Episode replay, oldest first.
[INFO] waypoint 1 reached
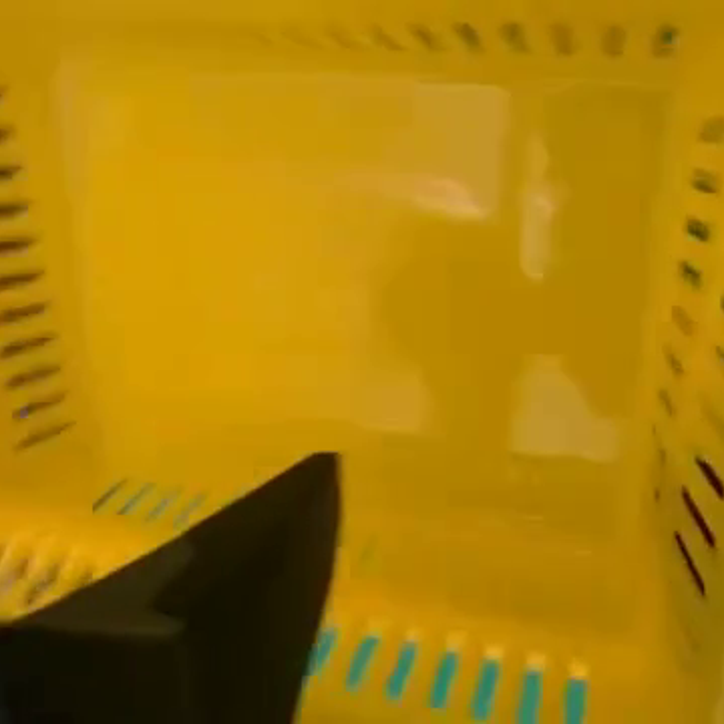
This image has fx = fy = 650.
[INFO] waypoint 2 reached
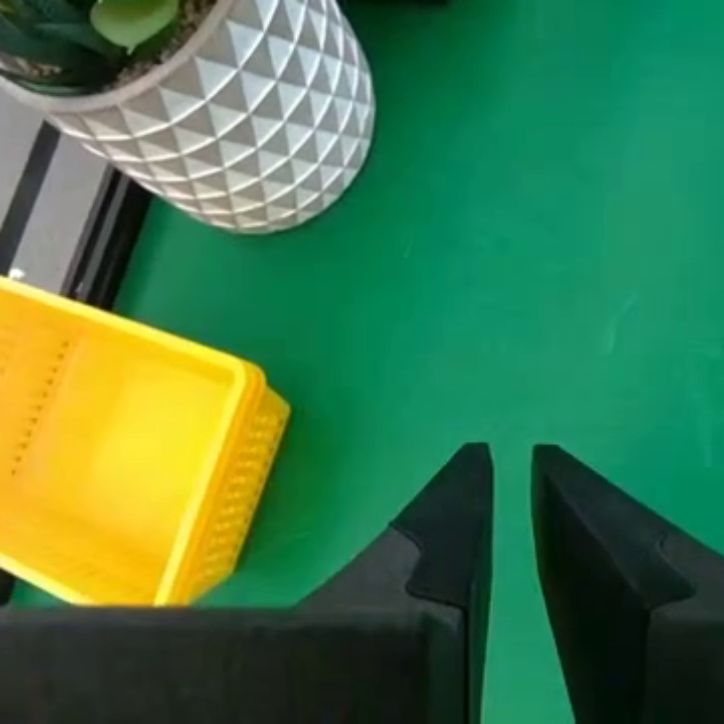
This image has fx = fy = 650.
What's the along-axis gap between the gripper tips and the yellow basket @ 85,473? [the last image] 20 cm.
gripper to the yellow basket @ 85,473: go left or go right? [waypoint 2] Left.
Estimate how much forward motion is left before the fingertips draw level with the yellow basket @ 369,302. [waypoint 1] 4 cm.
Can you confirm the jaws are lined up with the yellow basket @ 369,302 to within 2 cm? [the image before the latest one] No.
